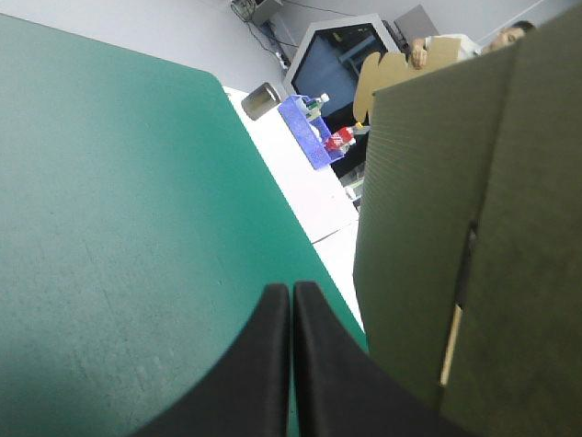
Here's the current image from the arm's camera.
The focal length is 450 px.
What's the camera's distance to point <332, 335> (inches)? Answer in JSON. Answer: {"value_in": 3.6}
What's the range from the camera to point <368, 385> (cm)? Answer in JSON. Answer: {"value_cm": 7.4}
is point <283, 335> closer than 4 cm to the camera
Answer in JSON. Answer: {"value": false}
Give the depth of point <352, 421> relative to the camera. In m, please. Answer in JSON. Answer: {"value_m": 0.063}
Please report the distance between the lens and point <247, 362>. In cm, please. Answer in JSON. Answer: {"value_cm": 8.1}
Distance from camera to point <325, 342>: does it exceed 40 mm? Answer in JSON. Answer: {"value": true}
